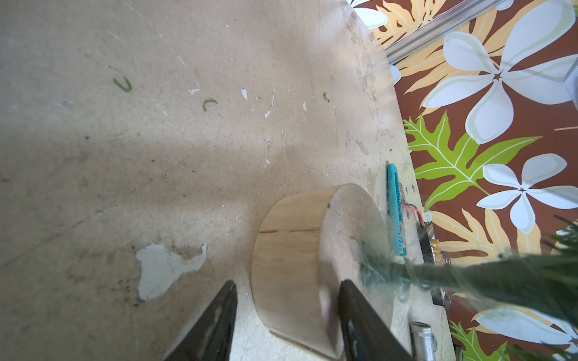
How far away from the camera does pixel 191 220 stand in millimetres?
104

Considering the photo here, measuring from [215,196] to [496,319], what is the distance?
0.68 metres

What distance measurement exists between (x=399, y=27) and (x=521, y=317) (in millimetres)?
665

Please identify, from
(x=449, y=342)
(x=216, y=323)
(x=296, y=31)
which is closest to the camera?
(x=216, y=323)

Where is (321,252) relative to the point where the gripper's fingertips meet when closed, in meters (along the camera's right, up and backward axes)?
(0.016, 0.017, -0.001)

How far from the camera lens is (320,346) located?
0.307 ft

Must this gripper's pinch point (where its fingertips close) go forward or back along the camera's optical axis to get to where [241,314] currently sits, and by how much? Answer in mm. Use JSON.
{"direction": "forward", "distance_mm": 19}

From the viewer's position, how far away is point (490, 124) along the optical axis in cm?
45.2

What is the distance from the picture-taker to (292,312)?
0.10 meters

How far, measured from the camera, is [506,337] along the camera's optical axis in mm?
447

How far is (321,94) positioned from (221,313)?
0.705 ft

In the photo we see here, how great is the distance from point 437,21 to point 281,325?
2.205 ft

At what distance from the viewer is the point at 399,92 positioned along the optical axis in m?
0.58

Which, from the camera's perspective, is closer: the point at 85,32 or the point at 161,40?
the point at 85,32

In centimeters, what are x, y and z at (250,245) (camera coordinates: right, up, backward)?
(-2.3, -3.9, -12.6)

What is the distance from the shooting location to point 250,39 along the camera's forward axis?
0.531 feet

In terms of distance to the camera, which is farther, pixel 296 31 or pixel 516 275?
pixel 296 31

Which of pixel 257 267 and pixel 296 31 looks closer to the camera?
pixel 257 267

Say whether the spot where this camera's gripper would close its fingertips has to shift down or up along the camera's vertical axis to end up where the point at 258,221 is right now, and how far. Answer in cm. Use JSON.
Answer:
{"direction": "up", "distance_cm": 2.3}

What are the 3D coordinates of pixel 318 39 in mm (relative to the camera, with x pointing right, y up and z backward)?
(38, 161, -251)

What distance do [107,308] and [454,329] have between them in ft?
2.37

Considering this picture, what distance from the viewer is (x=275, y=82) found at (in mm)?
174

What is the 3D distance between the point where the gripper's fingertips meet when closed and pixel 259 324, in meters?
0.04

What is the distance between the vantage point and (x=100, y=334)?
7.4 cm

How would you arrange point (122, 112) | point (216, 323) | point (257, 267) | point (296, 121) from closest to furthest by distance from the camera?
point (216, 323) < point (122, 112) < point (257, 267) < point (296, 121)

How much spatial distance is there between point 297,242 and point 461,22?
2.142 ft

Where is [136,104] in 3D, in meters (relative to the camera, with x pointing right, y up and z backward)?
(-0.072, 0.033, -0.096)
